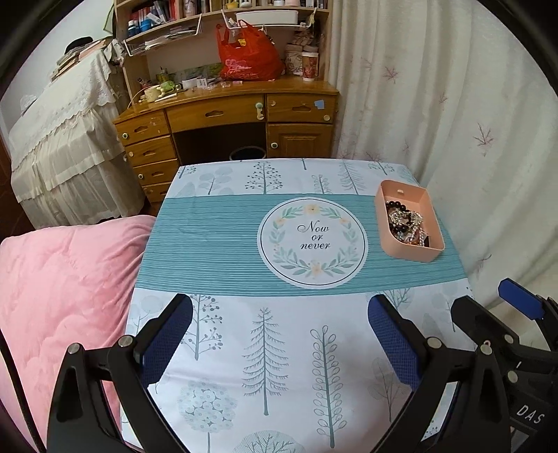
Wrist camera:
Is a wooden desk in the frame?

yes

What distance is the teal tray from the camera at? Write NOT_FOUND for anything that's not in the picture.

NOT_FOUND

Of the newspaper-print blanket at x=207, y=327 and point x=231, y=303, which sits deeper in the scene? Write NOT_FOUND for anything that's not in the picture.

NOT_FOUND

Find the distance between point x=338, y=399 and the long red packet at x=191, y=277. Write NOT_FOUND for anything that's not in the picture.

NOT_FOUND

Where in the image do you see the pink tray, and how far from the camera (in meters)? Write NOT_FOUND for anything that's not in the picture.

x=432, y=213, 0.368 m

